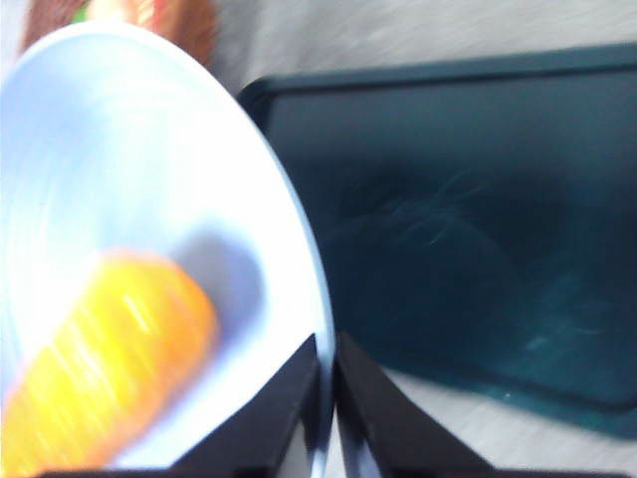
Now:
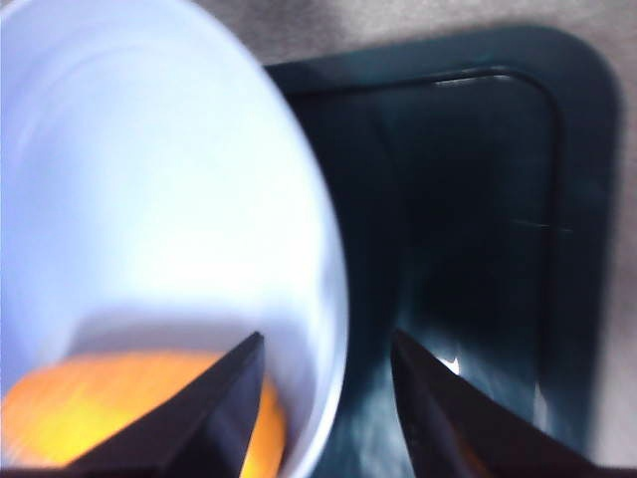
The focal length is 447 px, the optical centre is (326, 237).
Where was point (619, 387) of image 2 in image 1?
out of view
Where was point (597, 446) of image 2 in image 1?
out of view
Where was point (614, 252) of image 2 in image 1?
out of view
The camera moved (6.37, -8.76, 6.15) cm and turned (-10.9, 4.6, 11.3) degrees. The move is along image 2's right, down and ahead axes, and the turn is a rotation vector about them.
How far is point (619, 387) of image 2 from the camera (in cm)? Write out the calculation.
Match in image 1: out of view, so can't triangulate
Estimated depth ≈ 11.7 cm
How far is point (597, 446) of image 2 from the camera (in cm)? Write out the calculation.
Match in image 1: out of view, so can't triangulate
Estimated depth ≈ 12.0 cm
